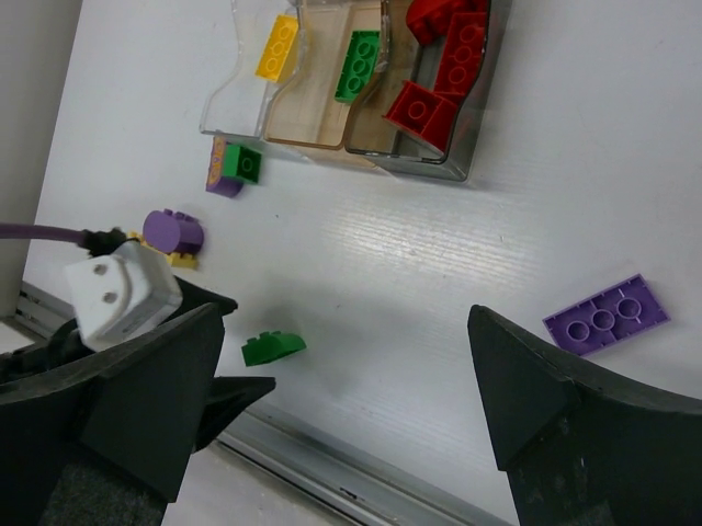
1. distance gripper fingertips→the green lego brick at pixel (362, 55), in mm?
Around 299 millimetres.
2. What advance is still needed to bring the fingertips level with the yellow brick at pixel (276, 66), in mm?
Around 321 millimetres.
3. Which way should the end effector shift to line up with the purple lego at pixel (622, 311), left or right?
Right.
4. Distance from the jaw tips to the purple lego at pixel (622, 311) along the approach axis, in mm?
Around 63 millimetres.
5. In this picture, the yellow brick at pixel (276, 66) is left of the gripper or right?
Left.
